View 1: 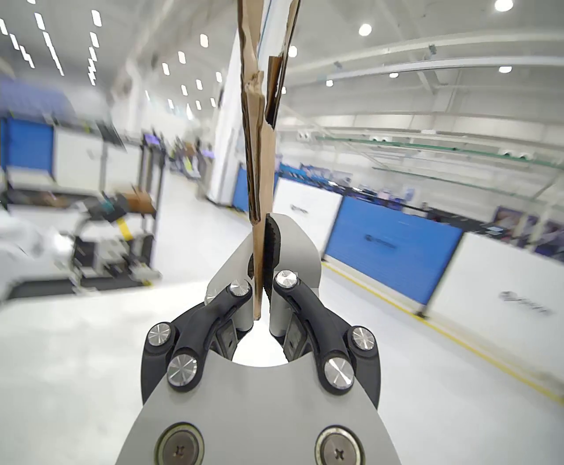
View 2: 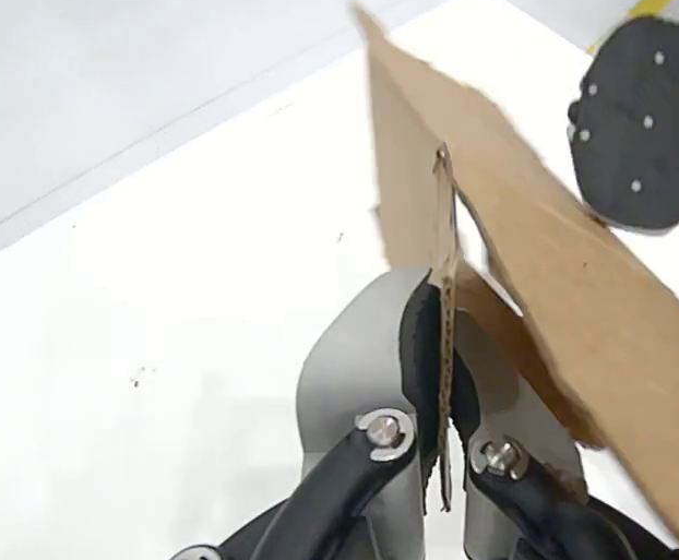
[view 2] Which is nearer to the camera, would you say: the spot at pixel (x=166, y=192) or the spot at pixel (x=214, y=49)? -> The spot at pixel (x=166, y=192)
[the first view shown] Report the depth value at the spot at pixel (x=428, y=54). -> Roughly 3.17 metres
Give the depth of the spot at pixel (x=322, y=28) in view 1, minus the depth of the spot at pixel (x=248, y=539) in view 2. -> 3.56 metres
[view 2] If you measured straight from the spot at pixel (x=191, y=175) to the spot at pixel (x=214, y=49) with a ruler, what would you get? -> Roughly 1.37 metres
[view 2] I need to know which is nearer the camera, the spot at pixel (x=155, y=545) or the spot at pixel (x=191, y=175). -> The spot at pixel (x=155, y=545)
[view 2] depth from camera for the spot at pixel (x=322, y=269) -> Roughly 0.41 metres
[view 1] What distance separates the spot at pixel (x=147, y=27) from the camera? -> Roughly 4.01 metres
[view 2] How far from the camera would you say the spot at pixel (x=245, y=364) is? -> Roughly 0.36 metres
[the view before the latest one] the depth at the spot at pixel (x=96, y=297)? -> Roughly 0.55 metres
